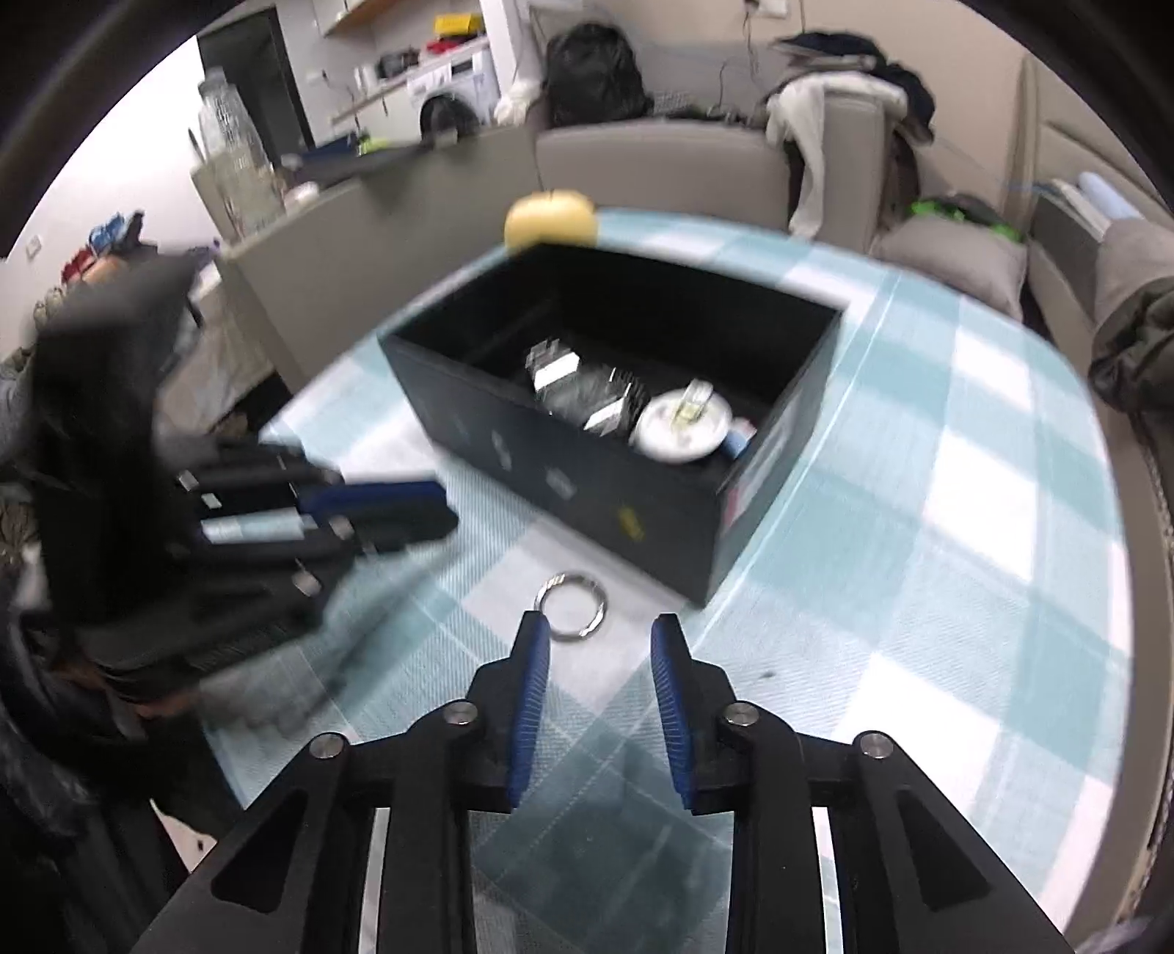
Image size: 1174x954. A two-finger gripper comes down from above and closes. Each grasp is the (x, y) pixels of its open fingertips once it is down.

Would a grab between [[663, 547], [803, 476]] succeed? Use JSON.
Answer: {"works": false, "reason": "slips"}

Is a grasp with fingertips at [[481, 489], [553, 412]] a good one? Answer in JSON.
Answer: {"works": true}

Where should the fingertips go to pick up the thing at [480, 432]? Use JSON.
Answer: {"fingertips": [[489, 508], [591, 419]]}

